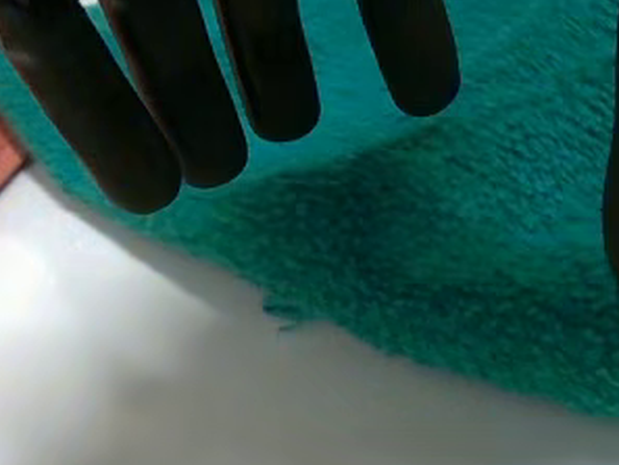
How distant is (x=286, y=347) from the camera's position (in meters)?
0.187

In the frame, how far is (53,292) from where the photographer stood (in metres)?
0.231

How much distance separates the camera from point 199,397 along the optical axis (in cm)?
18.3

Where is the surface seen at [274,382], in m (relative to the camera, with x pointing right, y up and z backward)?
(-0.008, -0.033, -0.180)

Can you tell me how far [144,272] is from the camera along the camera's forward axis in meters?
0.226

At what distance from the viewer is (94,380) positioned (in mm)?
198

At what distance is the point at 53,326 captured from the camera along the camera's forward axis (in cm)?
21.9

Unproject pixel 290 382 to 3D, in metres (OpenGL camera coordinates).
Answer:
(-0.004, -0.033, -0.178)

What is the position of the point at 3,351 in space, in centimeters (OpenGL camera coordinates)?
(-7.9, -3.1, -21.6)

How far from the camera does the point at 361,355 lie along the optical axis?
179 mm

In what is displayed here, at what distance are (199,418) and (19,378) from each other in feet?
0.181

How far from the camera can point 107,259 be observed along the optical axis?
9.29 inches

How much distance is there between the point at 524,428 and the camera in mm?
150
